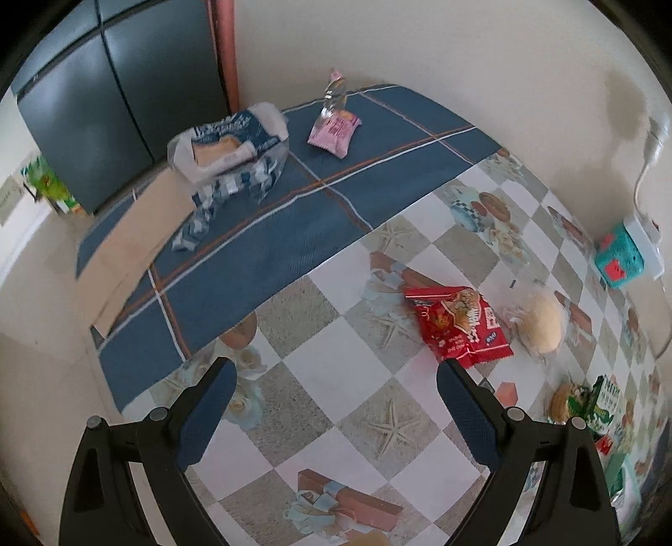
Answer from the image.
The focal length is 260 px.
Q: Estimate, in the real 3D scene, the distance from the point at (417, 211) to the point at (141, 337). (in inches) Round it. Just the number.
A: 13
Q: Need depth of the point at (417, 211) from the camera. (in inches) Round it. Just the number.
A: 11
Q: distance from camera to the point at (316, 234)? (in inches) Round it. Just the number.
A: 10
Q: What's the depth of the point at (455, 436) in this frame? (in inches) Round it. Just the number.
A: 7
